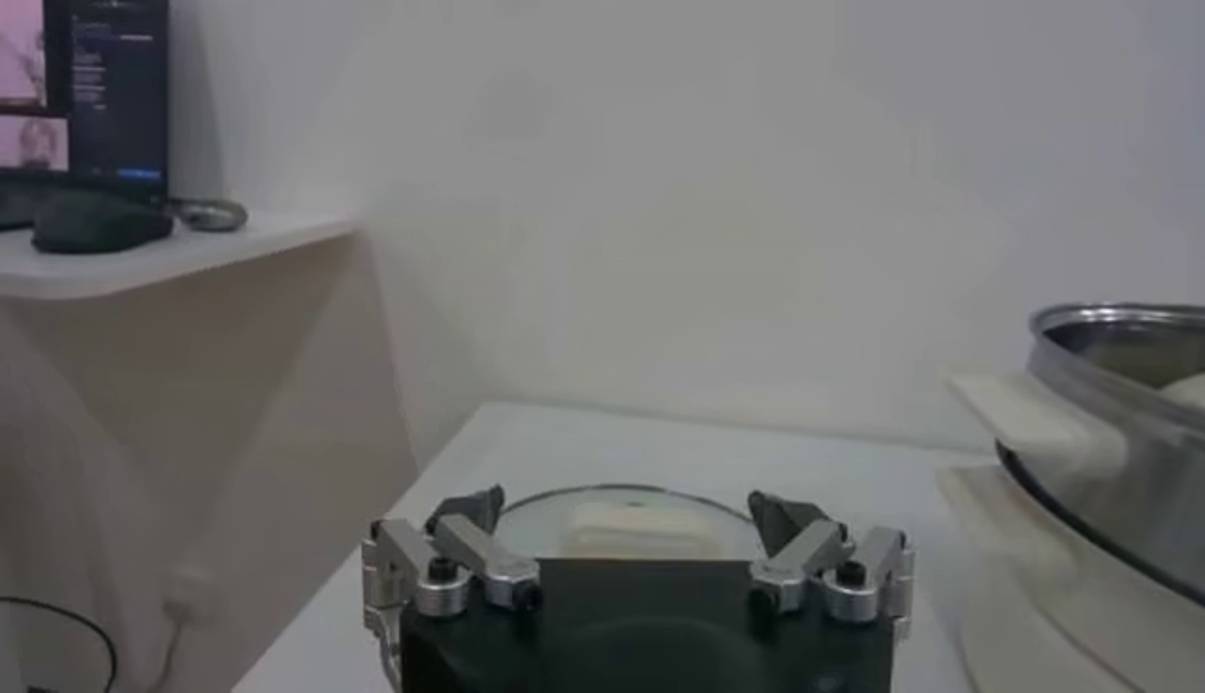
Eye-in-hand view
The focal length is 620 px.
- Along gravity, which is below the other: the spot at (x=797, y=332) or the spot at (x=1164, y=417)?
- The spot at (x=797, y=332)
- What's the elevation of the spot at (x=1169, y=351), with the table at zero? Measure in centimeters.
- 19.7cm
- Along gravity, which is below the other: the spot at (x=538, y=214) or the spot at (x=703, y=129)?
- The spot at (x=538, y=214)
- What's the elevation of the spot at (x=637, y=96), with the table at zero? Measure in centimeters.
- 33.7cm
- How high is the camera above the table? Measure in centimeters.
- 31.9cm
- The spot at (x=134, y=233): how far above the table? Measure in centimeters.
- 21.7cm
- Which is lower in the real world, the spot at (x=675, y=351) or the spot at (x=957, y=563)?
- The spot at (x=957, y=563)
